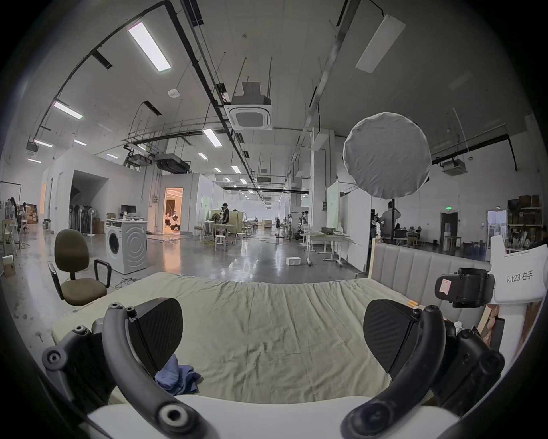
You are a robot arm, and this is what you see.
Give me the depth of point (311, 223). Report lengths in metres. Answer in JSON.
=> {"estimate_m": 6.42}
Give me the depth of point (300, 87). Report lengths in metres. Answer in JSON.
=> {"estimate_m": 4.04}
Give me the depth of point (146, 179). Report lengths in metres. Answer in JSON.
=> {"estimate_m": 6.09}
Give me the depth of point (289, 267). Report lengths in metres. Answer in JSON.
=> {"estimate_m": 3.42}
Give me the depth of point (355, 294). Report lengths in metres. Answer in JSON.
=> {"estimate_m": 1.01}
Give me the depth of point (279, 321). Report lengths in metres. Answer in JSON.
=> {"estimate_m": 0.73}
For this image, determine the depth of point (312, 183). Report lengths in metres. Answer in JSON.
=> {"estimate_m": 6.56}
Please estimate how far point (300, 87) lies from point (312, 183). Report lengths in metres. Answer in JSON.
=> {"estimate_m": 3.82}
